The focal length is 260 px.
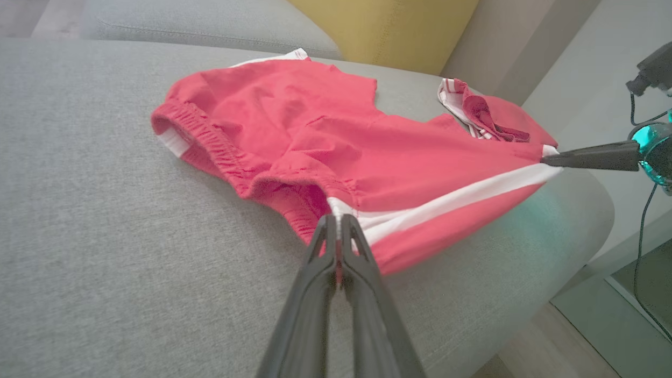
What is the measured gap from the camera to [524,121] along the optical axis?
1.310ft

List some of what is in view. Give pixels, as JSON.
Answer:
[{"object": "shorts", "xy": [423, 199]}]

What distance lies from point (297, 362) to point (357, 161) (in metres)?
0.193

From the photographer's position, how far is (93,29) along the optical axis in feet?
1.478

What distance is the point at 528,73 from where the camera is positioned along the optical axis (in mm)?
771

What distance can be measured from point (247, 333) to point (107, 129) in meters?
0.185

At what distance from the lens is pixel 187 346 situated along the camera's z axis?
5.01 inches

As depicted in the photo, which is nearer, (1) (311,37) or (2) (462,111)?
(2) (462,111)

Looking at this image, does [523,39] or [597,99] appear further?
[597,99]

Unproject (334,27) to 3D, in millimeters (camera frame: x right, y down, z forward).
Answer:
(-5, -478, 787)

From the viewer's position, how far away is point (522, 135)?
36.2cm

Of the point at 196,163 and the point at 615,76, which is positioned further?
the point at 615,76

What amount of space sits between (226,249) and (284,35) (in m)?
0.605

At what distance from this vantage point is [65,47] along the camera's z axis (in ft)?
0.903

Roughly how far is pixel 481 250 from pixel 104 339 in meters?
0.282

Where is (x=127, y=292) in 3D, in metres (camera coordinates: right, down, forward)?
(-0.109, 0.054, 0.131)

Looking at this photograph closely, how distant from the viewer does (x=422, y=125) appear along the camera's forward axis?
0.273 metres

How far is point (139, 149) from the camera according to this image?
192 millimetres
